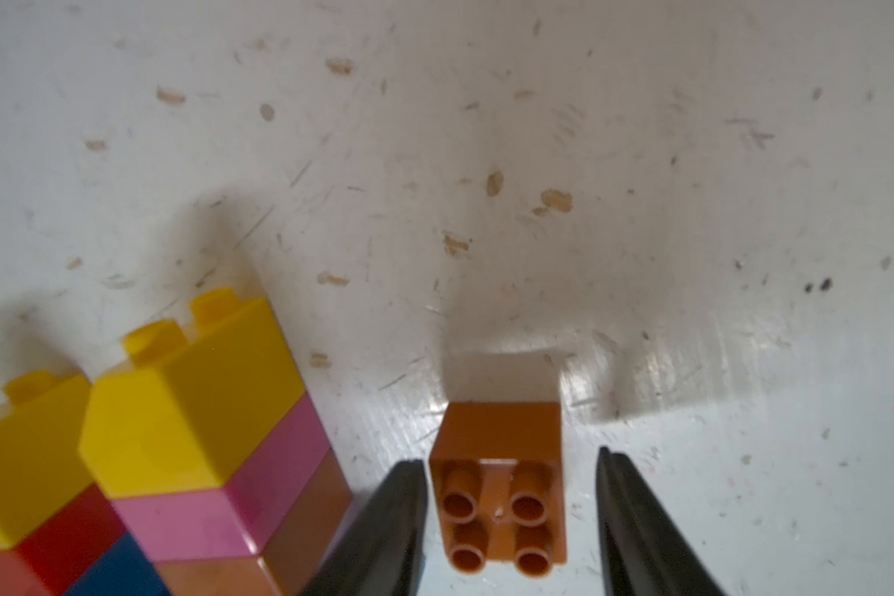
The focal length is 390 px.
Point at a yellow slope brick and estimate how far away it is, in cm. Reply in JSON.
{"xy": [185, 409], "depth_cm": 8.0}
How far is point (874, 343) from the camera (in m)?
0.10
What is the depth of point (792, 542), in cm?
11.5
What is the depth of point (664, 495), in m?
0.12
